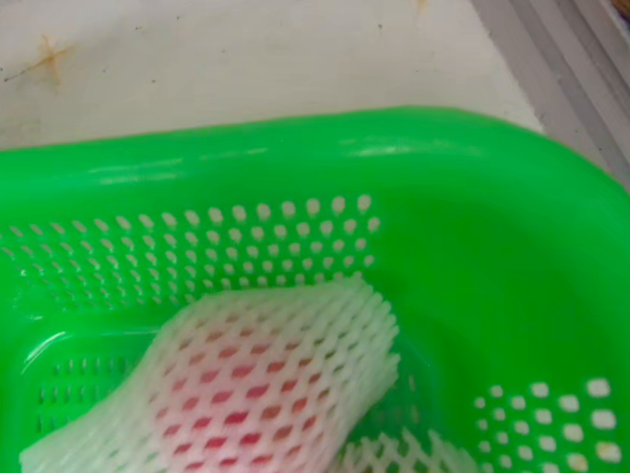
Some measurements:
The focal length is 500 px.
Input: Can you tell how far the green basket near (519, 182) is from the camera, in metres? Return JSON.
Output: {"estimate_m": 0.135}
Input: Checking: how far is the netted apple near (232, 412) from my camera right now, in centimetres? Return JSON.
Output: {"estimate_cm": 14.0}
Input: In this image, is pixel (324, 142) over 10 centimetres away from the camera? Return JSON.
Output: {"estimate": true}
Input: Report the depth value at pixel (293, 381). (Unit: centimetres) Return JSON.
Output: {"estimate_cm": 14.9}
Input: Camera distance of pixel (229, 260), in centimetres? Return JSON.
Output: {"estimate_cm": 17.3}
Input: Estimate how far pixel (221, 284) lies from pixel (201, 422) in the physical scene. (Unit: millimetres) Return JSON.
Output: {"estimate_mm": 60}
